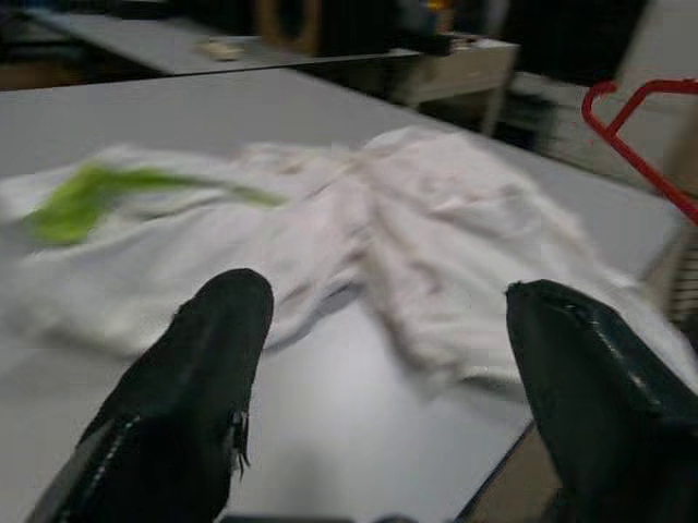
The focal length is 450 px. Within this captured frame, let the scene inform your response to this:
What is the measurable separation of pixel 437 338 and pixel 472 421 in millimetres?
47

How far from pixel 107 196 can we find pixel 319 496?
233 millimetres

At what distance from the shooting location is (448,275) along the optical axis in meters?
0.272

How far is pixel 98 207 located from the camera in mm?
293

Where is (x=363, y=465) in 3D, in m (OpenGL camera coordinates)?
(0.008, -0.093, -0.199)

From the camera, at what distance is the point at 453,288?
0.269 metres

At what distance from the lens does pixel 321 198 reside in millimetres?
355

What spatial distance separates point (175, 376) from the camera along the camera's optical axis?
61 millimetres

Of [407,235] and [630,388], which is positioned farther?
[407,235]

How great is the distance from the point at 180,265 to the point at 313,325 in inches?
3.43

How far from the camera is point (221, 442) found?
67 millimetres

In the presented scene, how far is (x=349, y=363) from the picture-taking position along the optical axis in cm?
24.6

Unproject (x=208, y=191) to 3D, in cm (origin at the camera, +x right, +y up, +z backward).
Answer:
(-9.4, 4.9, -29.5)

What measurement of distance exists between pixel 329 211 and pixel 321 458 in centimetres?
18.3

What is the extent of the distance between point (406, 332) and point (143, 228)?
16.3 centimetres

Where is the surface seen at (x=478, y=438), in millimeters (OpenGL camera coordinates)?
(66, -88, -217)

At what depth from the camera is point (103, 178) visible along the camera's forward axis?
27.9cm

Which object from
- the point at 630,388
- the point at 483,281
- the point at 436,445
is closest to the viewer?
the point at 630,388

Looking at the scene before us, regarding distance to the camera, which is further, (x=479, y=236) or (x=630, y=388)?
(x=479, y=236)

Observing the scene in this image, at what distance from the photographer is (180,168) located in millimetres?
292

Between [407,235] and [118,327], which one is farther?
[407,235]

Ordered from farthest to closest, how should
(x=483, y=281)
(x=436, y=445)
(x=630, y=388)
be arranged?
(x=483, y=281), (x=436, y=445), (x=630, y=388)

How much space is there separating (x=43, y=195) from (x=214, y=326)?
31.7 centimetres
